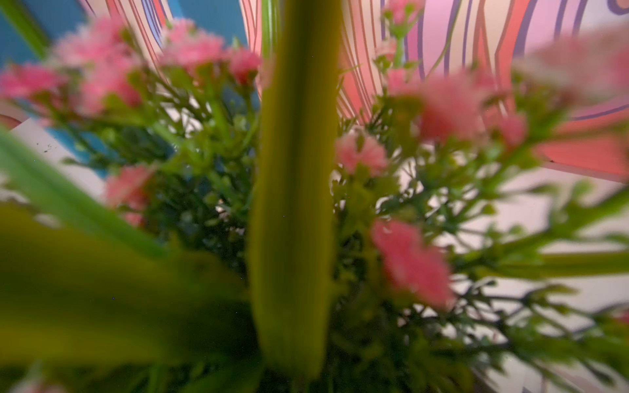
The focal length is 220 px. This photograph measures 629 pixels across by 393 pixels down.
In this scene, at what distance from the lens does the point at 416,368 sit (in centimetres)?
6.2

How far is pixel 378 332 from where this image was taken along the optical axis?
6.7 centimetres

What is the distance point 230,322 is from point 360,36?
0.313 m

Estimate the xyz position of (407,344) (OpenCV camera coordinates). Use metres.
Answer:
(0.031, 0.042, 0.067)

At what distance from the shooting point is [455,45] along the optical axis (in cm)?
24.4

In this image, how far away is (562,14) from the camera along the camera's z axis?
203 millimetres

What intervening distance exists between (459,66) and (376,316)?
302 millimetres

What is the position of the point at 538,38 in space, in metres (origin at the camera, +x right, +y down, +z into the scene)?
(0.233, -0.145, 0.218)

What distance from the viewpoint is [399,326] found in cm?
6.7

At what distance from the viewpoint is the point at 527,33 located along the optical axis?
0.717ft

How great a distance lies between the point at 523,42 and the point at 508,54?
0.012 meters

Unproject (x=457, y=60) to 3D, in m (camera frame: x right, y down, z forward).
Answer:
(0.176, -0.145, 0.251)

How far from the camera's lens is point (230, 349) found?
0.225 feet

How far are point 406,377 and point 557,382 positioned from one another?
2.08 inches

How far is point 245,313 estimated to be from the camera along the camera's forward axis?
0.234ft

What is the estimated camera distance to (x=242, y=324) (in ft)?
0.233
